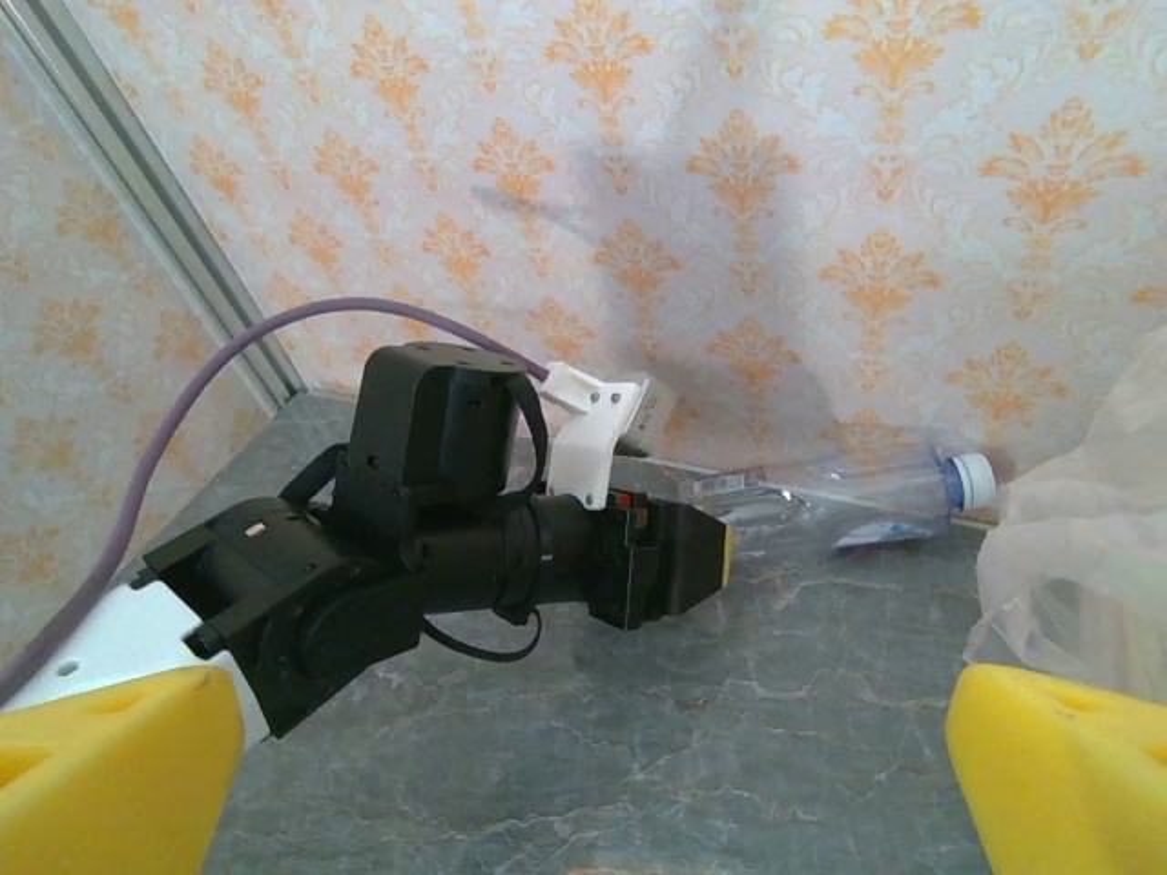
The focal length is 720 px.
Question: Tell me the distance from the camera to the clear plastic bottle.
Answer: 42.3 cm

